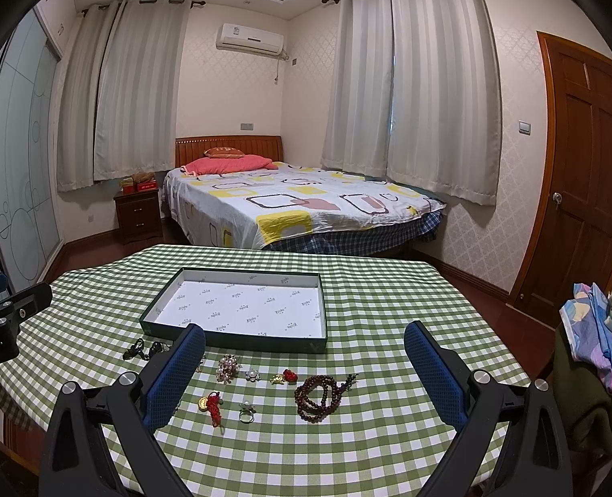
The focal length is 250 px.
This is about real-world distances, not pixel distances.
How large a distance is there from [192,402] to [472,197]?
178.3cm

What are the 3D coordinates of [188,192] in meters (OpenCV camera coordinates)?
(-0.796, -0.390, 1.516)

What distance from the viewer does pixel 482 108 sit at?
110.9cm

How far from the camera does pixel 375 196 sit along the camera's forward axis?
139.9 cm

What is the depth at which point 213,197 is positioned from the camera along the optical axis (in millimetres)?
1093

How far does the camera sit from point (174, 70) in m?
1.775

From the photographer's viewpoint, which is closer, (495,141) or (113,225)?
(495,141)

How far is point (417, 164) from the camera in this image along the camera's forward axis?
163.5cm

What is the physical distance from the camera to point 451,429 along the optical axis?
0.719ft

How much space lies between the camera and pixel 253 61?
7.894 ft

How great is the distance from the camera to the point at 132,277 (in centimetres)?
53.8

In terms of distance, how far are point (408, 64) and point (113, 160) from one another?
2.759m

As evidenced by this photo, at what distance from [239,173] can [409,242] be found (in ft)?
5.227

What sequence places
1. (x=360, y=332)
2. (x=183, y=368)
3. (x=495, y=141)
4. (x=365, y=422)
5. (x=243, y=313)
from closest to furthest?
1. (x=183, y=368)
2. (x=365, y=422)
3. (x=360, y=332)
4. (x=243, y=313)
5. (x=495, y=141)

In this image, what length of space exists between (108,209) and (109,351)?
8.089 feet

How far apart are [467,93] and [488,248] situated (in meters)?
1.101

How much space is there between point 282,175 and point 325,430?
6.265 feet

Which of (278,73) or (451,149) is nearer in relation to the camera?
(451,149)

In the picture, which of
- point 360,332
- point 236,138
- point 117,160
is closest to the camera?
point 360,332

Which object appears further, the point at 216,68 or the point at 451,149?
the point at 216,68

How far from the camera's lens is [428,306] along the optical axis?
0.496 metres

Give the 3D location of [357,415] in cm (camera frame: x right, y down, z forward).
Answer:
(6.8, 21.7, 26.3)

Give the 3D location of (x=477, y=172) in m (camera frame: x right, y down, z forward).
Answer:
(1.130, -0.513, 1.293)
